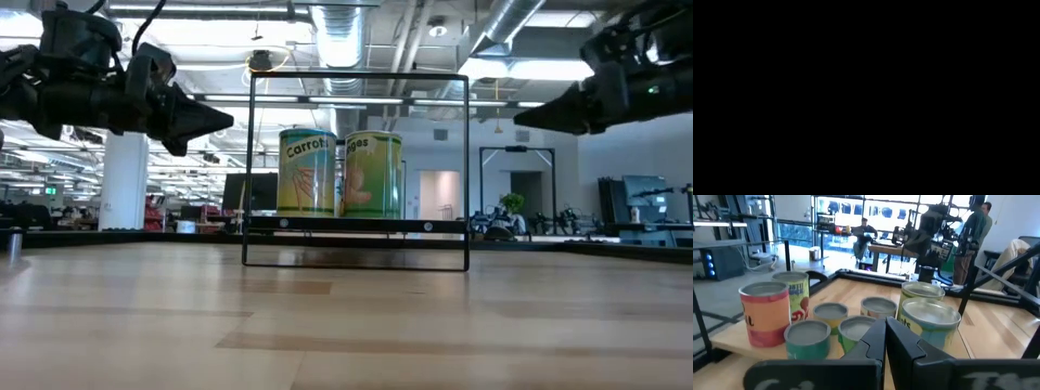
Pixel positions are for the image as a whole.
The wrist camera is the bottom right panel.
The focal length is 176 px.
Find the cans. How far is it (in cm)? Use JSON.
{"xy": [764, 314], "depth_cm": 24.3}
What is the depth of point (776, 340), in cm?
26.4
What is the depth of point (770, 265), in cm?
343.2
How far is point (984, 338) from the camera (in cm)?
43.2
